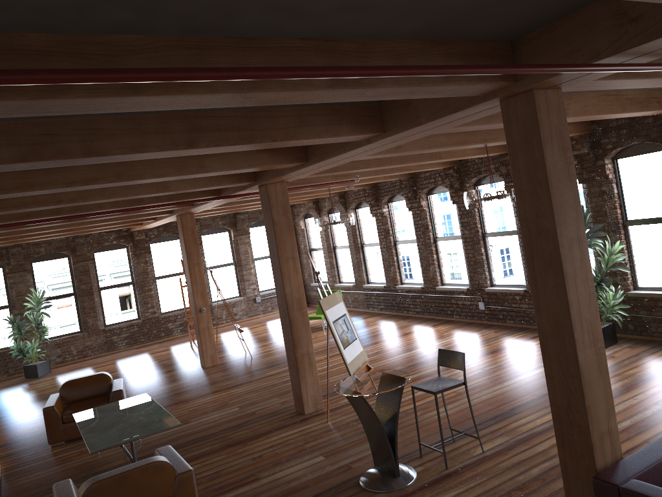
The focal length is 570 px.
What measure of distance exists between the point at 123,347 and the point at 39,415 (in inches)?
212

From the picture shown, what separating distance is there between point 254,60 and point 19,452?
7.66 meters

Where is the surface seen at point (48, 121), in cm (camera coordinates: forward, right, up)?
(363, -179, 64)

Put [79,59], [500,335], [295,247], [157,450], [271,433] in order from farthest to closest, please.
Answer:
1. [500,335]
2. [295,247]
3. [271,433]
4. [157,450]
5. [79,59]

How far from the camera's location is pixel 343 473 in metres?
5.61

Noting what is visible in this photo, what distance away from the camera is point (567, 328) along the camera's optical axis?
374 cm

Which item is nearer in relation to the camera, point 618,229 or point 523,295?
point 618,229

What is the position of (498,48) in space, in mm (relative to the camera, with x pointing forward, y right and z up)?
(3584, 1050, 1086)

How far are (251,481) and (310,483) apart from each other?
667mm

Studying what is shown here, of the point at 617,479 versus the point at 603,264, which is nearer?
the point at 617,479

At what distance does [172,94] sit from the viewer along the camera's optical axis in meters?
2.55

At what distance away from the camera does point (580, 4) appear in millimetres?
3103

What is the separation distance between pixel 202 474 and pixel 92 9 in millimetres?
5336

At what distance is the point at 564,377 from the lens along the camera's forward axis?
3.81 m

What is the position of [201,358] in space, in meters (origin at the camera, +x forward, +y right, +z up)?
(11.48, -2.60, -2.73)

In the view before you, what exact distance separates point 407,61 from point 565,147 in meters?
1.35

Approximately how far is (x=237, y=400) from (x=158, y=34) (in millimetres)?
7155

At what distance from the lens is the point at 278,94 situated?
2.89 metres

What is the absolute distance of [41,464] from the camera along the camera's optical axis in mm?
7337

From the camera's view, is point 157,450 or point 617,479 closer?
point 617,479

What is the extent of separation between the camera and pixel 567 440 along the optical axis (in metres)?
3.87

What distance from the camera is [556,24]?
3347 millimetres

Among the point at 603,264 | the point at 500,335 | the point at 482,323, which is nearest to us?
the point at 603,264
